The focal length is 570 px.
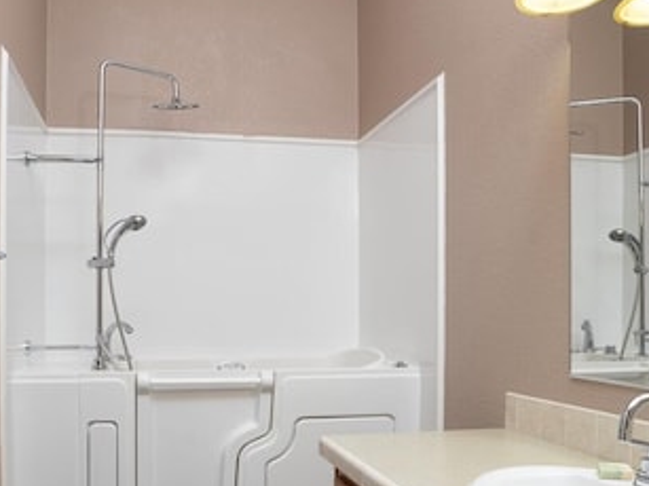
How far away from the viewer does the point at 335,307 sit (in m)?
2.85

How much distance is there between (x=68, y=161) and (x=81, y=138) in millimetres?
229

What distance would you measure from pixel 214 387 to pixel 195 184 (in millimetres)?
1105

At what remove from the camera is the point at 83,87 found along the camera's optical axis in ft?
8.56

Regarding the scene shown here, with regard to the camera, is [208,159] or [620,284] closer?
[620,284]

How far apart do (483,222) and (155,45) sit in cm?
178

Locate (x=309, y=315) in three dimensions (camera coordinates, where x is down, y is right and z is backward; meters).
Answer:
(0.37, -0.08, -2.81)

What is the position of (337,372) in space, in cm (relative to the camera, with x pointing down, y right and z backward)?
(50, 4, -212)

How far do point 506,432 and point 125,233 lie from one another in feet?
6.00

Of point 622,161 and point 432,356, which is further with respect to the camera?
point 432,356

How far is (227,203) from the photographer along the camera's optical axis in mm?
2774

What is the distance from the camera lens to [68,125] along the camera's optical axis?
2.58 meters

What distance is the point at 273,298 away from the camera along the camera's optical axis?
2.78m

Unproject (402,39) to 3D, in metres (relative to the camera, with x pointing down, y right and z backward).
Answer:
(-0.80, 0.29, -2.48)

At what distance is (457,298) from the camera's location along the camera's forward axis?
6.39ft

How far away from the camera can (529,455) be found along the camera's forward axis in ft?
4.34

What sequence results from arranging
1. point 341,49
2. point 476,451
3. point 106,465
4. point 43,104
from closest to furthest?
point 476,451 < point 106,465 < point 43,104 < point 341,49

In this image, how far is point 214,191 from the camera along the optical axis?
2.76 metres

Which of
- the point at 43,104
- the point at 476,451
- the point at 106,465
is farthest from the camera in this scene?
the point at 43,104

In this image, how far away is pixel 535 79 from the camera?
1.66 m

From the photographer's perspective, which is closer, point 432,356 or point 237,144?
point 432,356

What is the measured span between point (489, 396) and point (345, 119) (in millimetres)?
1691

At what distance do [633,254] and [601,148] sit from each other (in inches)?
10.2
